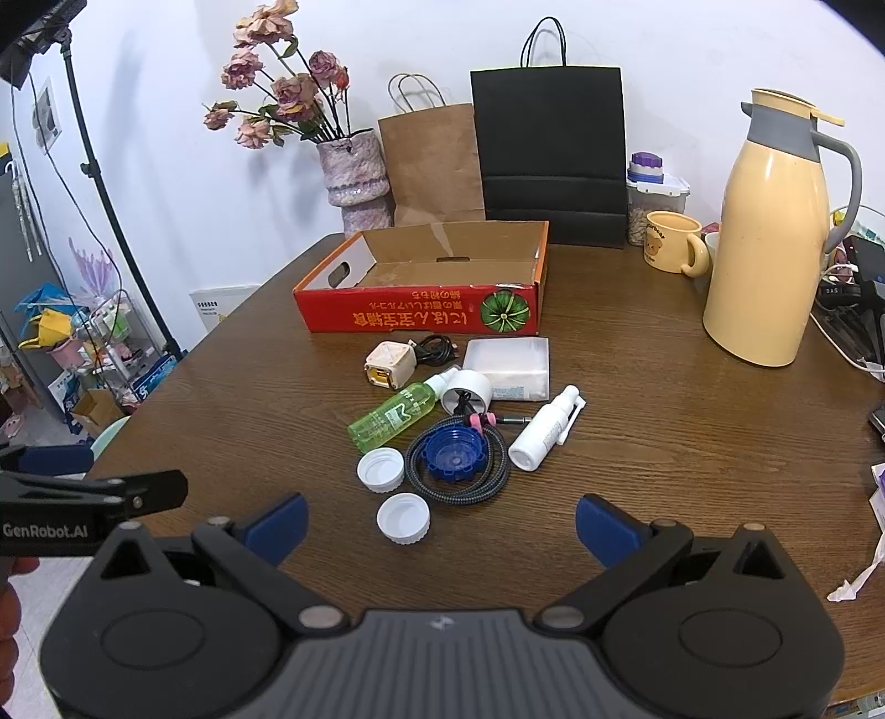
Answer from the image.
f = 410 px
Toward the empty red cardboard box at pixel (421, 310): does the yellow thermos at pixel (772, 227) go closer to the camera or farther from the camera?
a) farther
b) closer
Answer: a)
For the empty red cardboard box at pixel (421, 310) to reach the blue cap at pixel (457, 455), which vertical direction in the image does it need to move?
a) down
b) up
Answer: a)
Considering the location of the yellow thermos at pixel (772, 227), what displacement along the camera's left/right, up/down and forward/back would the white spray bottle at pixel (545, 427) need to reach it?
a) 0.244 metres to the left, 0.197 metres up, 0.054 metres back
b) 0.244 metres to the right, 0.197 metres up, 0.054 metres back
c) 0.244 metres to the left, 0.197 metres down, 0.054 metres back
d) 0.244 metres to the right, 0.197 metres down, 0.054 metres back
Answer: b)
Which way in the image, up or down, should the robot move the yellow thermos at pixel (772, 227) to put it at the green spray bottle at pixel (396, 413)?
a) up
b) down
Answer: b)
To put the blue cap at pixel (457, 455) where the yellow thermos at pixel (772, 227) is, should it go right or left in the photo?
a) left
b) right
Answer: b)
